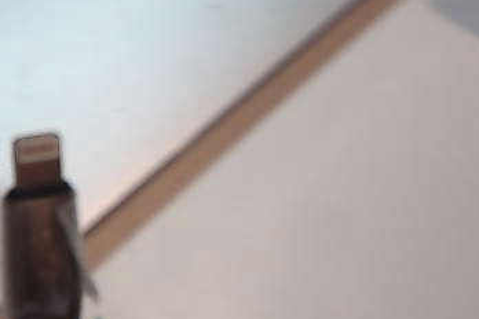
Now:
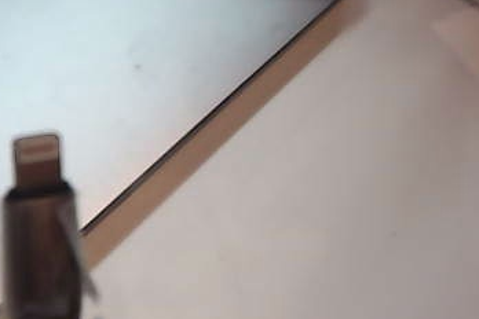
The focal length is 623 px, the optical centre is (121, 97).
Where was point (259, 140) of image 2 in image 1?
[342, 91]
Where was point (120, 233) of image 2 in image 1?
[193, 180]
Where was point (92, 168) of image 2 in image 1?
[168, 112]
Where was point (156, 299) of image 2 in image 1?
[230, 249]
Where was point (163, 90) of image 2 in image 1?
[242, 33]
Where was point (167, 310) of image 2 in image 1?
[242, 260]
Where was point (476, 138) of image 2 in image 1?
out of view
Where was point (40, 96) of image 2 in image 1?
[114, 37]
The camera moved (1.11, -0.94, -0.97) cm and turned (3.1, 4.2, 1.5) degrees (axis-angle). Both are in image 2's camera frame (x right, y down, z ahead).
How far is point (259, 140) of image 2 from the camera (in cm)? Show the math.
In image 1: (342, 91)
Lens distortion: small
Without the rotation = (342, 91) rotated by (-3.1, -4.2, -1.5) degrees = (292, 119)
Shift in x = 292 − 259 = 33 px
Pixels from centre = 292 − 121 = 171 px
Depth = (focal length × move right − pixels from centre × move ahead) ÷ shift = (623 × 1.11 − 171 × (-0.97)) ÷ 33 = (691.53 − (-165.87)) ÷ 33 = 857.4 ÷ 33 = 26.0 cm
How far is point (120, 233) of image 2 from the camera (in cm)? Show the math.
In image 1: (193, 180)
Lens distortion: small
Without the rotation = (193, 180) rotated by (-3.1, -4.2, -1.5) degrees = (150, 213)
Shift in x = 150 − 120 = 30 px
Pixels from centre = 150 − 121 = 29 px
Depth = (focal length × move right − pixels from centre × move ahead) ÷ shift = (623 × 1.11 − 29 × (-0.97)) ÷ 30 = (691.53 − (-28.13)) ÷ 30 = 719.66 ÷ 30 = 24.0 cm
